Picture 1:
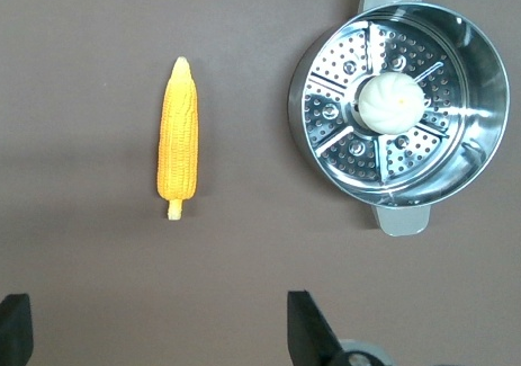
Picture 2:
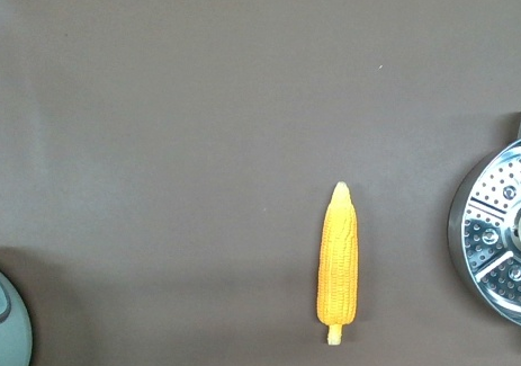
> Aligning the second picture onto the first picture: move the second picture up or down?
Up.
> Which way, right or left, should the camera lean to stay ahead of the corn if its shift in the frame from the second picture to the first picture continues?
Left.
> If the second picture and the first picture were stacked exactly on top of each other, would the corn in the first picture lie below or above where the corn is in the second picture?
Above.
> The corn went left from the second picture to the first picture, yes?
Yes.
